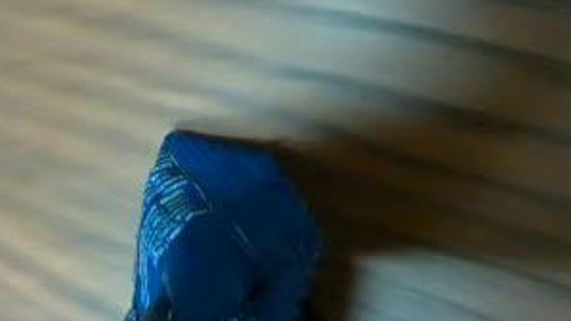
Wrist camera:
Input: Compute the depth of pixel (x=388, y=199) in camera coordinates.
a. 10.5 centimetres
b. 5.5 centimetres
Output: a. 10.5 centimetres
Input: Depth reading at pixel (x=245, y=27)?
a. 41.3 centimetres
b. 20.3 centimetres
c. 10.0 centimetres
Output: c. 10.0 centimetres
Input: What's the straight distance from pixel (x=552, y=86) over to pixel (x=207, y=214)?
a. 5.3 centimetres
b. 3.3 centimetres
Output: a. 5.3 centimetres
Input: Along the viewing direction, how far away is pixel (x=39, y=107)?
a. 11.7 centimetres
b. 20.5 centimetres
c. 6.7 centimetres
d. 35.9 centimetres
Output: a. 11.7 centimetres
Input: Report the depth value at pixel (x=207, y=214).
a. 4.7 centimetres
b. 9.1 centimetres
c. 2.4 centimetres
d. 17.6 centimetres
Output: b. 9.1 centimetres
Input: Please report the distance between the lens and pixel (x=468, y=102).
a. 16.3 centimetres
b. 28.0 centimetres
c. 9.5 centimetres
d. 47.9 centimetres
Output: c. 9.5 centimetres
